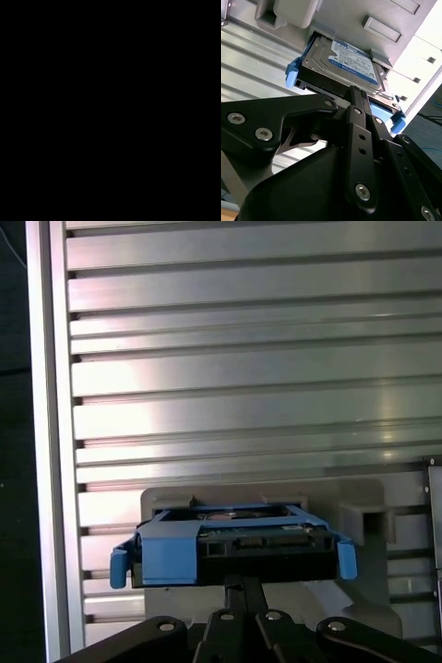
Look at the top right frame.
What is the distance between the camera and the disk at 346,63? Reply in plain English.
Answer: The estimated depth of the disk at 346,63 from the camera is 210 mm.
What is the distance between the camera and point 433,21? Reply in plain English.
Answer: The estimated depth of point 433,21 from the camera is 273 mm.
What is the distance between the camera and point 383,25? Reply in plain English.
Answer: The estimated depth of point 383,25 from the camera is 268 mm.
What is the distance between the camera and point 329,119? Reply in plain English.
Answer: The estimated depth of point 329,119 from the camera is 108 mm.
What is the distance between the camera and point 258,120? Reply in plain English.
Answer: The estimated depth of point 258,120 from the camera is 80 mm.
